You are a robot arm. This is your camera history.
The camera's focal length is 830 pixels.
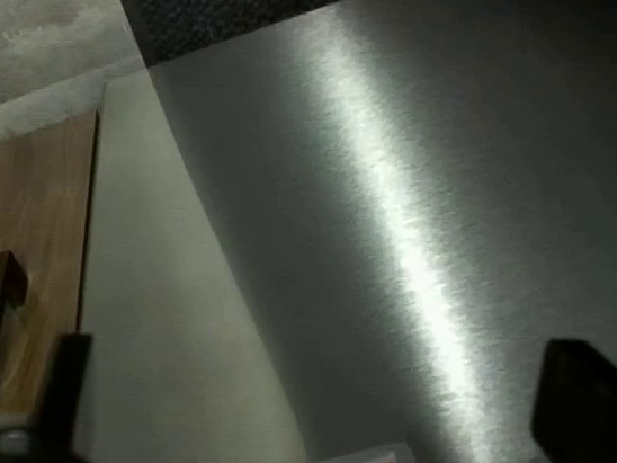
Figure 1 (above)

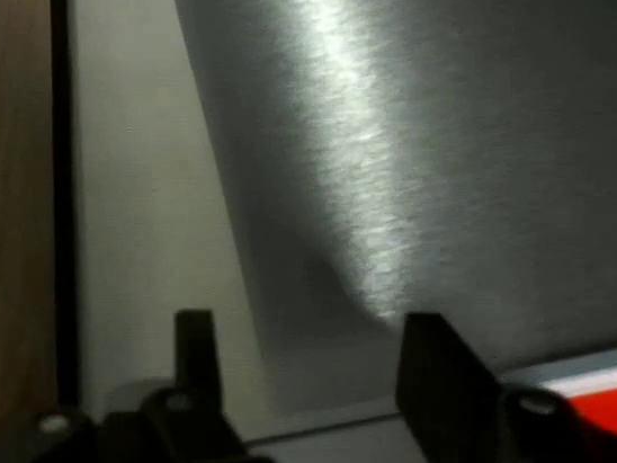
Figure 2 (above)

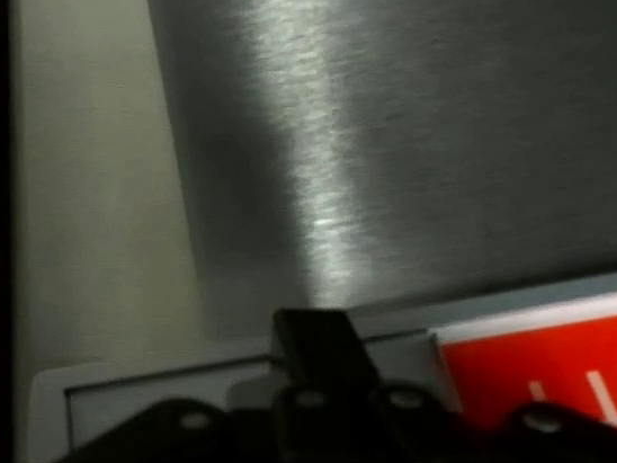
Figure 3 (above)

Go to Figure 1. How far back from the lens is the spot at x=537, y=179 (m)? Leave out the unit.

0.550

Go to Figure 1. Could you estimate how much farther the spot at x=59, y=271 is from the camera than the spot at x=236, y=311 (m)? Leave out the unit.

0.128

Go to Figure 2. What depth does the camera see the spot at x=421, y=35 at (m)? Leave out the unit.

0.323

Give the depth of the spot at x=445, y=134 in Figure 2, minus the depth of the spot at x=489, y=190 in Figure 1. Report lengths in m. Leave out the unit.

-0.266

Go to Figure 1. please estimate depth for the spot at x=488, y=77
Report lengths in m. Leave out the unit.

0.675

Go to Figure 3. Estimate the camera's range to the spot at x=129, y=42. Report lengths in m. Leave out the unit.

0.252

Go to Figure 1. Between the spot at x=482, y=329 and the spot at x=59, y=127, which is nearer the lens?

spot at x=482, y=329

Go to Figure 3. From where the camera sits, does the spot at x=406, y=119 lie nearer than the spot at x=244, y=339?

no

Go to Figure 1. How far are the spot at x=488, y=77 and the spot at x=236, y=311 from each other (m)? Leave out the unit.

0.293

